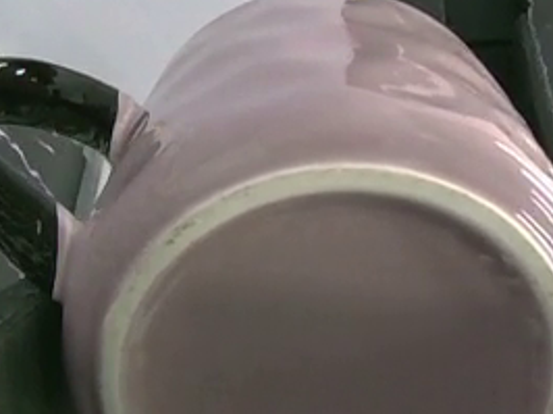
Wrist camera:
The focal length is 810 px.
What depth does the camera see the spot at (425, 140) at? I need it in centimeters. I'd say 10.1 cm.
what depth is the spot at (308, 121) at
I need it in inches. 4.1 in from the camera.
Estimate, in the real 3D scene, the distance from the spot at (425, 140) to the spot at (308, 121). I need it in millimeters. Around 15 mm.
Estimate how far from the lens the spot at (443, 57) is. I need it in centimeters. Around 13.2 cm.
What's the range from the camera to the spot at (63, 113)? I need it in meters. Maybe 0.153 m.
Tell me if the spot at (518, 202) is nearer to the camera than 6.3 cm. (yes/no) no
